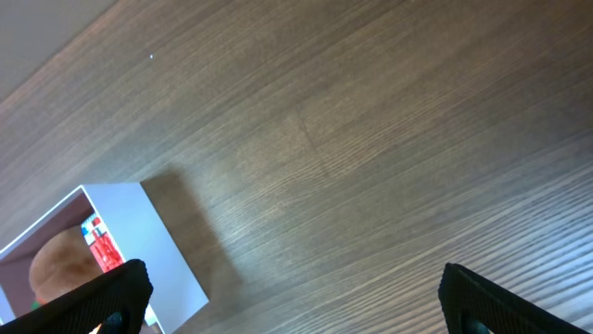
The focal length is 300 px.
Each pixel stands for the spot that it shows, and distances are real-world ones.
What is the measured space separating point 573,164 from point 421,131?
0.154 m

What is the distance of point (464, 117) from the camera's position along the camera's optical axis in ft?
1.096

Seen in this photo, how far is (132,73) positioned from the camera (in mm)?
425

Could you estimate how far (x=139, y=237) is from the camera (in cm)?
35.5

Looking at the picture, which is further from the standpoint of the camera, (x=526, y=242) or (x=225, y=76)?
(x=225, y=76)

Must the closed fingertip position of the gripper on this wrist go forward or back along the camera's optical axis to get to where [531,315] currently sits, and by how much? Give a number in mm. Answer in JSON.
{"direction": "back", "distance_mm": 33}

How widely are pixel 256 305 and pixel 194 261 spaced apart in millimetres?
100

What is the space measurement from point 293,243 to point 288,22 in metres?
0.277

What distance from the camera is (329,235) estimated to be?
1.184 ft

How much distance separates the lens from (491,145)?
1.074 ft

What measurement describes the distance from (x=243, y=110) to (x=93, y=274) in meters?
0.269

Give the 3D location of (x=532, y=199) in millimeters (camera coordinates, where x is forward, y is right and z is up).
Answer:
(318, 255, -36)

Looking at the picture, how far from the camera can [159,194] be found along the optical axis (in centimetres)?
41.0

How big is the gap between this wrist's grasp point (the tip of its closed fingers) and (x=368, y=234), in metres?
0.275

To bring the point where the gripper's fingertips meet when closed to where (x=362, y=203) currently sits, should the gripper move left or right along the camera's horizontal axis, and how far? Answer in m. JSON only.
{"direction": "right", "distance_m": 0.081}

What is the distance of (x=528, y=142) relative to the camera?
0.320 meters

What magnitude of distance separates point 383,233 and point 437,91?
17.4 cm

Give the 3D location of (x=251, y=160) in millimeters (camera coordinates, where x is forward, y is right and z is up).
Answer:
(384, -54, 7)

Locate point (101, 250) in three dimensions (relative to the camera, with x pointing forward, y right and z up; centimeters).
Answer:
(34.5, -22.3, -9.7)

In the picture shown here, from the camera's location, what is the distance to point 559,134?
31.5 centimetres

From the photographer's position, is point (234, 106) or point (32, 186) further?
point (32, 186)

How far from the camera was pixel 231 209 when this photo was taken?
1.273 feet

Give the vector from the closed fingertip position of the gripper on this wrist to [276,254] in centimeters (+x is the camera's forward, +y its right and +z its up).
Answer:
(27.9, -2.1, -7.6)

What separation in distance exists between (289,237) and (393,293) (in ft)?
0.446

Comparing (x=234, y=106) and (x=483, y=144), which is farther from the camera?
(x=234, y=106)
